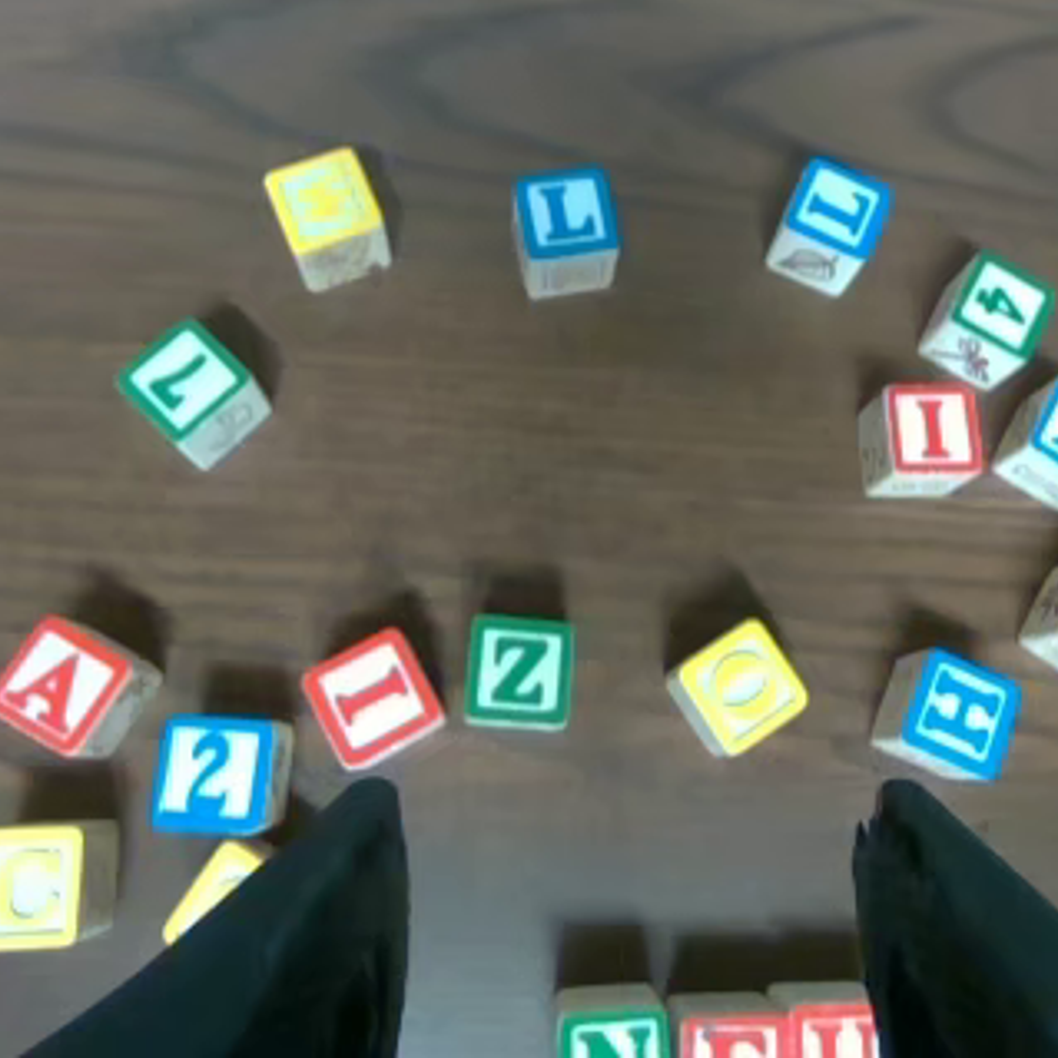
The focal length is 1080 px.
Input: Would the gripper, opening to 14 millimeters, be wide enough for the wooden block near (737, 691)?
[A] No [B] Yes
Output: A
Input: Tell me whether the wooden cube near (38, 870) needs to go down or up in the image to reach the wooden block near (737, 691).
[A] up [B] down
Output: A
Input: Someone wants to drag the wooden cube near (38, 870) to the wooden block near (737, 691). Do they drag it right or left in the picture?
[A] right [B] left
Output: A
